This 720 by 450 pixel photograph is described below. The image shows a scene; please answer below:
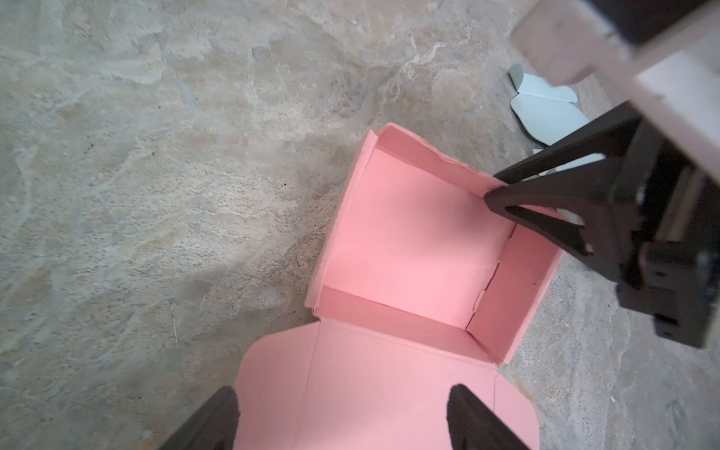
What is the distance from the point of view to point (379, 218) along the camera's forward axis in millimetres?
200

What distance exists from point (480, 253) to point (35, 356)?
0.913ft

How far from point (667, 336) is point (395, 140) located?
6.02 inches

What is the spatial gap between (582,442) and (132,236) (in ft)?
1.318

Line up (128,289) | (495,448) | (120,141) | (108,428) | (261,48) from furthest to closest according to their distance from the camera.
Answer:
(261,48), (120,141), (128,289), (108,428), (495,448)

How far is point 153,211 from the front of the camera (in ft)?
0.557

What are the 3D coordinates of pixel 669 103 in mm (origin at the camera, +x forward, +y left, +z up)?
(88, -89, 33)

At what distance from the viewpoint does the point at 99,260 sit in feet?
0.486

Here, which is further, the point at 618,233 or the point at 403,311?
the point at 403,311

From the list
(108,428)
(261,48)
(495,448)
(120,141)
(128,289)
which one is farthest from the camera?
(261,48)

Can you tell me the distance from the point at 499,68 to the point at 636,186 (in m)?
0.425

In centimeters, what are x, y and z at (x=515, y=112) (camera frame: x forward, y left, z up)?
(42.7, -22.5, 15.2)

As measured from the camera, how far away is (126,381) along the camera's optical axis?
0.134m

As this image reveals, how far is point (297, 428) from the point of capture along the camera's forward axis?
139 millimetres

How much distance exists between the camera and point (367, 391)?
160mm

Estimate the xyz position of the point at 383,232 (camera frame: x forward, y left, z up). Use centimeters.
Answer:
(20.3, -1.6, -0.6)

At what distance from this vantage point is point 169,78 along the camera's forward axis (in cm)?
21.0

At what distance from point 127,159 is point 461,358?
0.258 metres

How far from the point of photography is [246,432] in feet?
0.425

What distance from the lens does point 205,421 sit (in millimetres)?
70

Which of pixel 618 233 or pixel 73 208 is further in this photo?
pixel 73 208

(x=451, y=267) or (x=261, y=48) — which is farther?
(x=261, y=48)

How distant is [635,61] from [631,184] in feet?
0.157
